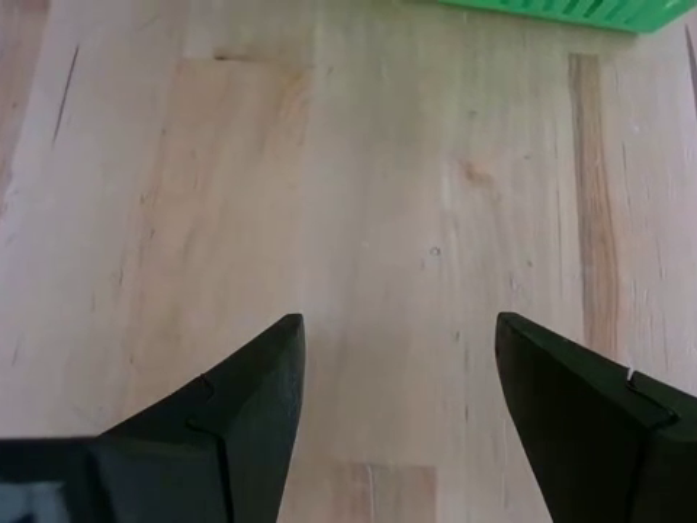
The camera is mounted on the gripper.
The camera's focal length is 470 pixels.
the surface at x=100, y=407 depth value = 13.2 cm
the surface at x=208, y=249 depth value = 14.3 cm
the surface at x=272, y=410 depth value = 7.8 cm
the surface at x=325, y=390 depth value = 13.4 cm
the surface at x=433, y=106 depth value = 15.4 cm
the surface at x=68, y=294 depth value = 13.9 cm
